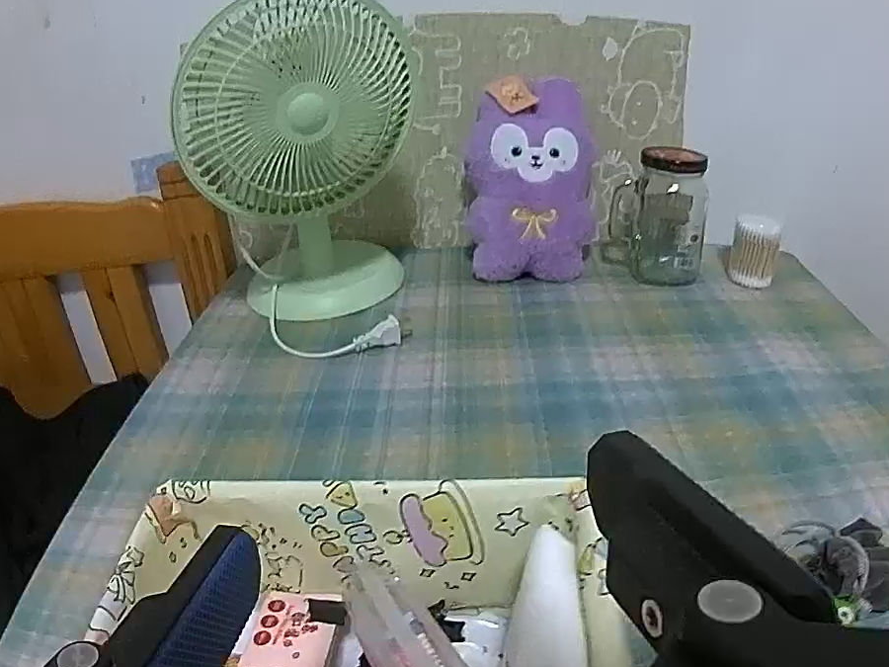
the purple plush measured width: 12.7 cm.
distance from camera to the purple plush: 61.0 cm.
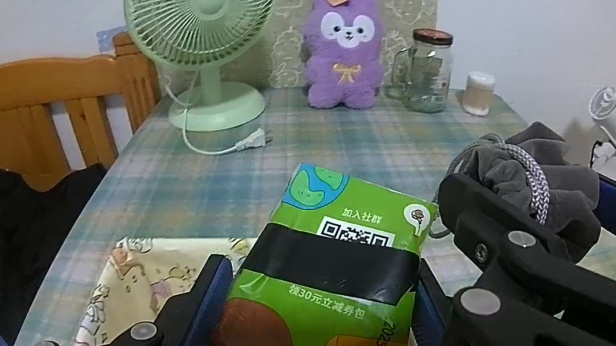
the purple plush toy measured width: 12.4 cm.
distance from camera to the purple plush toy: 58.2 cm.
